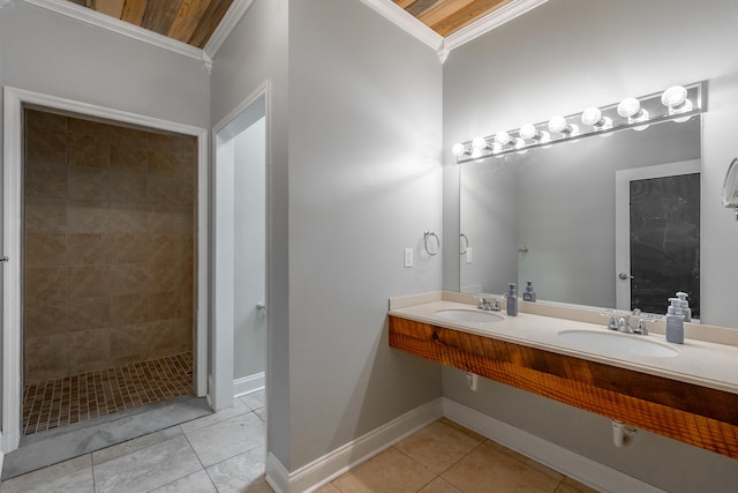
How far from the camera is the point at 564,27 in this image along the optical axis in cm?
179

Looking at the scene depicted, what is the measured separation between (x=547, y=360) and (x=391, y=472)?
1.05m

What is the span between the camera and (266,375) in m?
1.75

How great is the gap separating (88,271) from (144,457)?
204 centimetres

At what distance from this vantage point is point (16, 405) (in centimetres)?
186

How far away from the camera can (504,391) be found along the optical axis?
6.60ft

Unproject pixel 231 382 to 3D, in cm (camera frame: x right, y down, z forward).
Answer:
(-104, 103, 247)

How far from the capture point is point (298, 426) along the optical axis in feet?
5.25

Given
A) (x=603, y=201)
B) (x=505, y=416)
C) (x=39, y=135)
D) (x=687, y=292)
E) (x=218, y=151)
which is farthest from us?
(x=39, y=135)

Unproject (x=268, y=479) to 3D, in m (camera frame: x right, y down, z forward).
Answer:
(-0.52, 1.21, 1.70)

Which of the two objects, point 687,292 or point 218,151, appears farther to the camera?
point 218,151

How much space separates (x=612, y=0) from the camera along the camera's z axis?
1625mm

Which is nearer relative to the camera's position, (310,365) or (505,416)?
(310,365)

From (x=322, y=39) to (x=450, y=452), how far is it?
240 cm

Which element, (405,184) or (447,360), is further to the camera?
(405,184)

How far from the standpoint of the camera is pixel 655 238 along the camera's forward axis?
154 centimetres

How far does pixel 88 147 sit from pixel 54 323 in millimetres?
1620

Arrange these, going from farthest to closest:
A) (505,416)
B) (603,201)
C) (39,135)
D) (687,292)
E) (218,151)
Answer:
(39,135), (218,151), (505,416), (603,201), (687,292)

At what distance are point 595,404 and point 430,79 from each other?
2095mm

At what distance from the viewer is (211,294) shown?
2.46 meters

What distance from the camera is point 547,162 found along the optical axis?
1894 mm

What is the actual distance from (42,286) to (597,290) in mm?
4194

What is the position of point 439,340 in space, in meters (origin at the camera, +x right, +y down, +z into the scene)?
(0.38, 0.50, 1.75)
